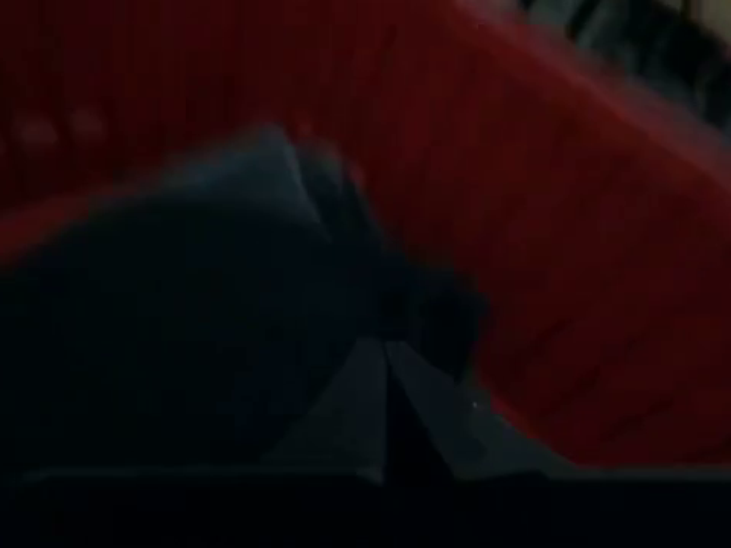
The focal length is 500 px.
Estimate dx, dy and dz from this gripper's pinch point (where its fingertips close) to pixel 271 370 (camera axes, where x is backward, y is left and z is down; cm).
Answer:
(-7.5, 3.9, 1.7)

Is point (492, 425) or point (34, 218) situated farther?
point (34, 218)

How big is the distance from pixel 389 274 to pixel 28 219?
225 mm

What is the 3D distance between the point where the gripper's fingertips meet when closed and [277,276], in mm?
102

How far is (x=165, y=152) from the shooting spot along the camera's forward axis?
323 millimetres

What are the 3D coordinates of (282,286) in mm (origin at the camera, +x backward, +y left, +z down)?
(-200, 34, 5)

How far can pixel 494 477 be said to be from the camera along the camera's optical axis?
0.055m

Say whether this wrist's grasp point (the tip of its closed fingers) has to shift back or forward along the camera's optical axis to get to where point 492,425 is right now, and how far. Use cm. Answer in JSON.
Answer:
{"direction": "back", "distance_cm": 4.0}

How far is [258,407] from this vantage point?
17.7cm

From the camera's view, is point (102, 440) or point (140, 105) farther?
point (140, 105)

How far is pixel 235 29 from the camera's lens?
0.299 meters

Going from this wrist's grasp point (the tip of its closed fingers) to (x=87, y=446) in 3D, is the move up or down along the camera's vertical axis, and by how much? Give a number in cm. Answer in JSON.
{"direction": "down", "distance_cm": 3.8}

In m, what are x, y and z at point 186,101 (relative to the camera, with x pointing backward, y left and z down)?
(-0.311, 0.116, -0.111)

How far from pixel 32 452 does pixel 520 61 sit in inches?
9.59

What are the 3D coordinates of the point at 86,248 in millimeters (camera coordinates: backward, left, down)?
(-181, 107, -10)

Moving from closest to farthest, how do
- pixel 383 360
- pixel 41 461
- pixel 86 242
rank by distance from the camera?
pixel 383 360 → pixel 41 461 → pixel 86 242

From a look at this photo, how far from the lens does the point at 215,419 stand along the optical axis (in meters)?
0.171

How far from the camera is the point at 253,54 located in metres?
0.311

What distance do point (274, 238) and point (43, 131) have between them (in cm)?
16.5

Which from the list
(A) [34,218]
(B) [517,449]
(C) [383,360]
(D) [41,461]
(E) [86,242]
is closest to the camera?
(B) [517,449]

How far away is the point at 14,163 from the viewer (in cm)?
26.5

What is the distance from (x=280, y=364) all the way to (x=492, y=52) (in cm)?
16.9

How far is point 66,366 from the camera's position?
0.164 metres

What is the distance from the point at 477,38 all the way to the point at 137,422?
216mm

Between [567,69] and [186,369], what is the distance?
198 millimetres

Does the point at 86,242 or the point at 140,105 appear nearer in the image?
the point at 86,242

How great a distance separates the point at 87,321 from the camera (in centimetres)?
17.3
